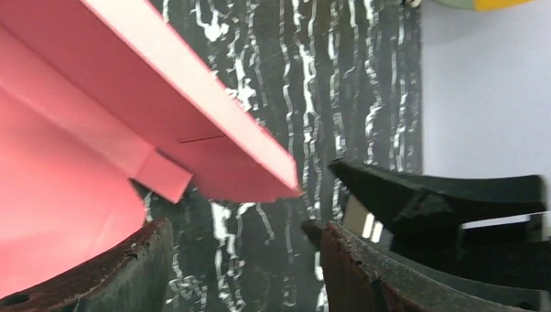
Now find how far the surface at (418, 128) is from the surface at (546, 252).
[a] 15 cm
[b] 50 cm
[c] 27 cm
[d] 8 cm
[b]
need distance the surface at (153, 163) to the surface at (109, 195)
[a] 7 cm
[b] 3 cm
[b]
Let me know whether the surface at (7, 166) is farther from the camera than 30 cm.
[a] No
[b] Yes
[a]
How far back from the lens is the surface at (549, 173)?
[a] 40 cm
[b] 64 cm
[b]
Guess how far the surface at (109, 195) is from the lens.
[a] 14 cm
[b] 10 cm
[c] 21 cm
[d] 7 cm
[c]
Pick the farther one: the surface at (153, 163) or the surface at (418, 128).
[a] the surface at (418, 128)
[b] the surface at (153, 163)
[a]
